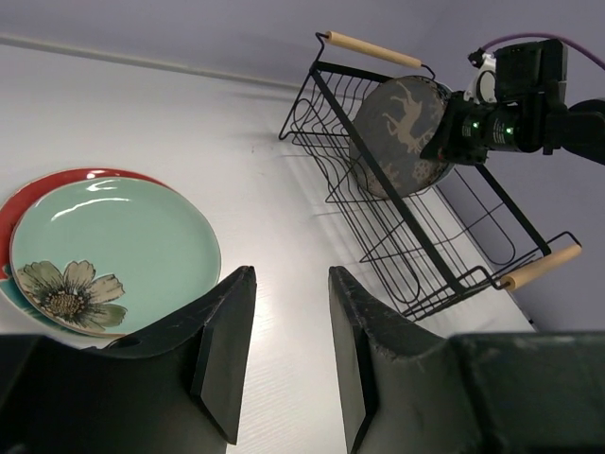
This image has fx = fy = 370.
1. What's the depth of the rack at column 412, row 221 in this frame in cm? Answer in a sentence.
From the viewpoint of this photo, the rack at column 412, row 221 is 47.6 cm away.
2. How far is it from the point at column 492, row 379 over to the point at column 356, row 384 in cm? Answer in a sentence.
From the point at column 492, row 379 to the point at column 356, row 384 it is 4.6 cm.
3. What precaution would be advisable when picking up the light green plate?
Grip its rim gently.
4. How far is the point at column 418, row 27 to the rack at column 412, row 221 in cm? Answer in a sentence.
The distance separating the point at column 418, row 27 and the rack at column 412, row 221 is roughly 61.6 cm.
5. Would you say the point at column 356, row 384 or the point at column 30, row 163 is farther from the camera? Answer in a sentence.
Between the point at column 356, row 384 and the point at column 30, row 163, the object deeper in the scene is the point at column 30, row 163.
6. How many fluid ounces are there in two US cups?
16 fluid ounces
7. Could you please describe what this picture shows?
A robotic gripper on the right holds a dark plate in a black wire rack with wooden handles, while stacked plates lie on a white table at the left and another gripper's dark fingers appear in the foreground.
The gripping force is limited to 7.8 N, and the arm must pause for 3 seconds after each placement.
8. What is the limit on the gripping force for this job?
7.8 N
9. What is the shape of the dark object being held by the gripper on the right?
It is a flat, round disc.
